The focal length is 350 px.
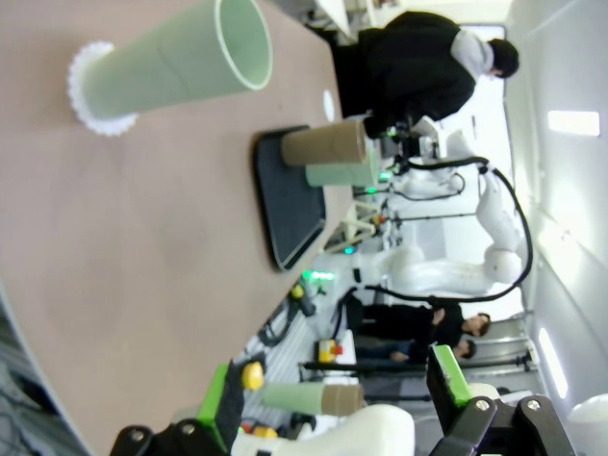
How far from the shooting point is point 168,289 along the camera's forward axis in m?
0.38

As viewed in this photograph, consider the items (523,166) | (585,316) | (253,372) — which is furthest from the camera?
(523,166)

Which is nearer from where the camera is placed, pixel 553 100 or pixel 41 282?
pixel 41 282

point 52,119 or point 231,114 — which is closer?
point 52,119

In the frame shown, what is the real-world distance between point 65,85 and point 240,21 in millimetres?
169

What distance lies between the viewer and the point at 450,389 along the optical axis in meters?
0.10

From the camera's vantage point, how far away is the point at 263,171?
1.930 ft

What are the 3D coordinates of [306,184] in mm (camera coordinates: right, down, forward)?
(6, -98, 778)

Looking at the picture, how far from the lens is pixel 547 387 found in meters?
2.92

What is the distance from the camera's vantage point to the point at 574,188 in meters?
2.48

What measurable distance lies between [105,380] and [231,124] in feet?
1.32

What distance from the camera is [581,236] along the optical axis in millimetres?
2425

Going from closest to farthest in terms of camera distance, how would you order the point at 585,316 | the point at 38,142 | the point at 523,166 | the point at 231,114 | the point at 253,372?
the point at 38,142 → the point at 231,114 → the point at 253,372 → the point at 585,316 → the point at 523,166

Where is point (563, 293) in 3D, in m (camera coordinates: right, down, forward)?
(2.641, 0.651, 2.826)

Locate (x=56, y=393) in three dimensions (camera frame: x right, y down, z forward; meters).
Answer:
(-0.211, 0.141, 0.221)

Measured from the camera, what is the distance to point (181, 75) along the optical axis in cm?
22.2

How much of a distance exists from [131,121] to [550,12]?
344.5 centimetres

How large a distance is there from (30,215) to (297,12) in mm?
3808

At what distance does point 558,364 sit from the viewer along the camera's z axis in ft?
9.14

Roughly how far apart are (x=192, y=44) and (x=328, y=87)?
37.47 inches

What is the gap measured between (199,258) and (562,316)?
3.77 meters

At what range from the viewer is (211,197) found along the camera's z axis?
0.47 metres

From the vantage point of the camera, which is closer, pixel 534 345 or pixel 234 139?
pixel 234 139
